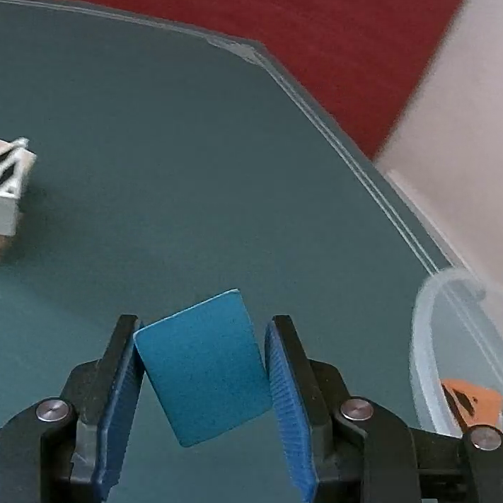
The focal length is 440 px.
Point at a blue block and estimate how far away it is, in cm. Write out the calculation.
Location: (200, 356)
Endpoints: (155, 392), (258, 348)
Apparent size = √((258 - 155)² + (392 - 348)²) = 112 px
Real size ≈ 2.8 cm
Depth = focal length × real size / apparent size = 440 × 2.8 / 112 = 11.0 cm
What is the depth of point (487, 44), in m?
0.738
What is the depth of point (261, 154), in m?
0.372
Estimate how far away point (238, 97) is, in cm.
44.5
